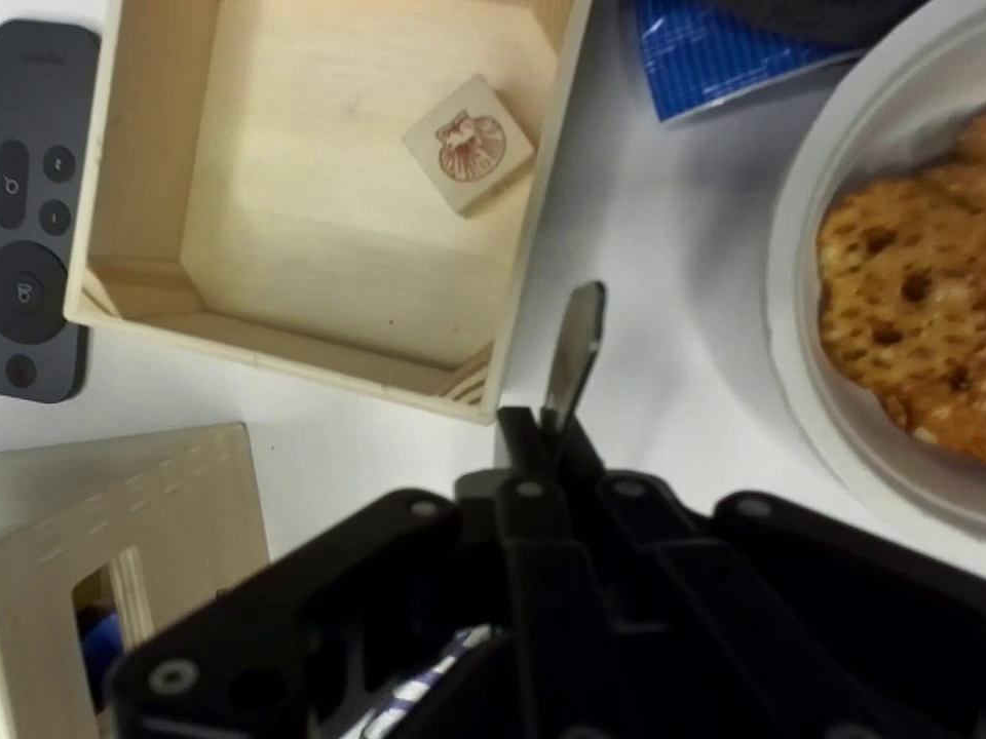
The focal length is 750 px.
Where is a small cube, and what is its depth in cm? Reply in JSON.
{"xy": [468, 145], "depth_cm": 22.5}
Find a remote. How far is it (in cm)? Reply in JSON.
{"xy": [26, 345], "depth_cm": 29.0}
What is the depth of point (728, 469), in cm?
25.4
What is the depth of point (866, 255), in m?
0.219
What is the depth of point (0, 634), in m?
0.152
